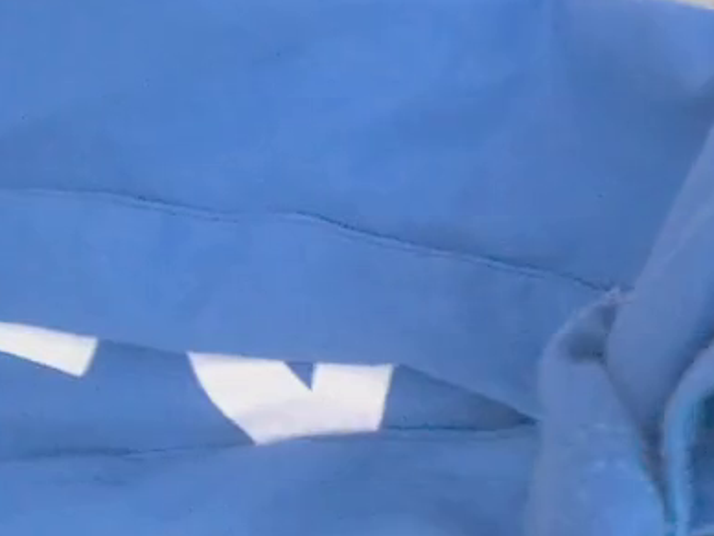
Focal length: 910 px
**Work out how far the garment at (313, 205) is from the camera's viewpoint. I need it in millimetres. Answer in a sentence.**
In camera coordinates, the garment at (313, 205) has a depth of 196 mm.

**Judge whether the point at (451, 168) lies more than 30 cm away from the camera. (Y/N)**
N

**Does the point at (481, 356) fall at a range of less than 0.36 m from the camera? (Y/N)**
Y

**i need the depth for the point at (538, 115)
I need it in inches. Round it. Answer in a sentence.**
From the viewpoint of this photo, the point at (538, 115) is 7 in away.

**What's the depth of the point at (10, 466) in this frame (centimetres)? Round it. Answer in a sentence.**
Measured from the camera, the point at (10, 466) is 22 cm away.

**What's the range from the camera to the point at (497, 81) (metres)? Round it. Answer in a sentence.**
From the lens, the point at (497, 81) is about 0.18 m away.

